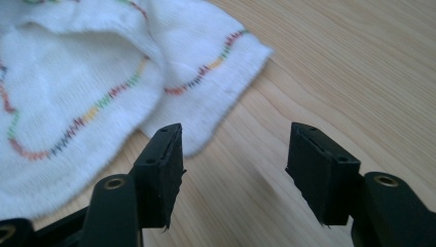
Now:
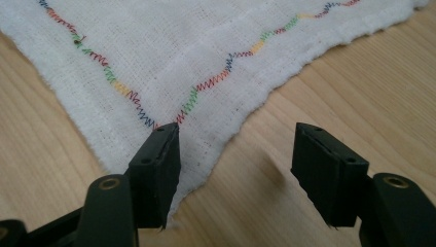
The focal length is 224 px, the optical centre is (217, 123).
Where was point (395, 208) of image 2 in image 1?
on the gripper
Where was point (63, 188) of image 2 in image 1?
out of view
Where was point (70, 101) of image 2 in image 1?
hidden
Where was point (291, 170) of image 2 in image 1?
on the gripper
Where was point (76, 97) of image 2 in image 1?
hidden
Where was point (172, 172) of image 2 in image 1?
on the gripper
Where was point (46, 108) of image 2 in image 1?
hidden
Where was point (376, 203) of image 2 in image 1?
on the gripper
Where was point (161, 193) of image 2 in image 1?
on the gripper
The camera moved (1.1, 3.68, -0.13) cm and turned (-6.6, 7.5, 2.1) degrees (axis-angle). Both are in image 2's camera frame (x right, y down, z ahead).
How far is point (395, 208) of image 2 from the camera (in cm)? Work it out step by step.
Same point in image 1: it moves with the camera, so can't triangulate
Depth by eye ≈ 5.3 cm
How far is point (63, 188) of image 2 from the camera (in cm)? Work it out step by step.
Same point in image 1: out of view, so can't triangulate
Depth by eye ≈ 9.8 cm
